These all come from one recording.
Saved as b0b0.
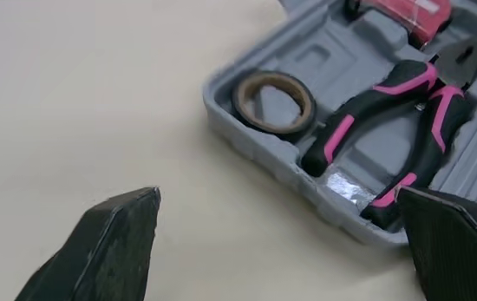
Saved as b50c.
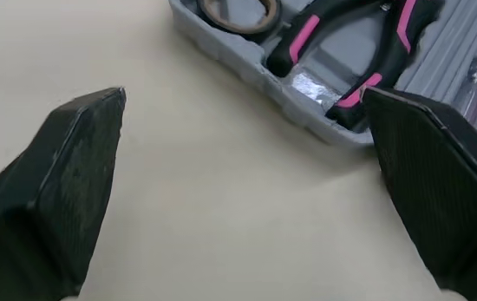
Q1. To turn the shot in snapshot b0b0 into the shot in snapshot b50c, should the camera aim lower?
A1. yes

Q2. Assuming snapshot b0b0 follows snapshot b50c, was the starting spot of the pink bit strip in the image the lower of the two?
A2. no

